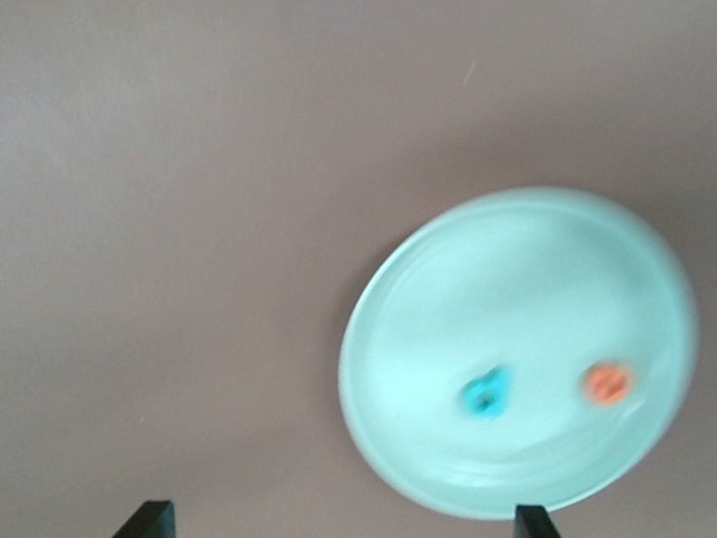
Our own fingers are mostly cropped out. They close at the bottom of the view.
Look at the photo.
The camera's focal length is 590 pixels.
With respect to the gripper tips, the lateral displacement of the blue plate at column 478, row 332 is 0.065 meters to the right.
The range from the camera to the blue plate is 0.345 meters.
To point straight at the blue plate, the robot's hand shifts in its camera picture up.
